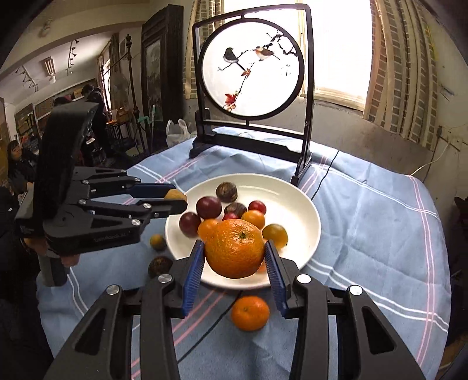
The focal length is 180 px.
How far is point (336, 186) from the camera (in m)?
0.40
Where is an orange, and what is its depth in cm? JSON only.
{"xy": [251, 312], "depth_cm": 16.8}
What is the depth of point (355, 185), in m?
0.40
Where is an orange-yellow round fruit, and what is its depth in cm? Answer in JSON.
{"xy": [254, 217], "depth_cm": 28.1}
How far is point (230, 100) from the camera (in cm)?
45.0
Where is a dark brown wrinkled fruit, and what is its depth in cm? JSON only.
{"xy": [226, 191], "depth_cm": 35.0}
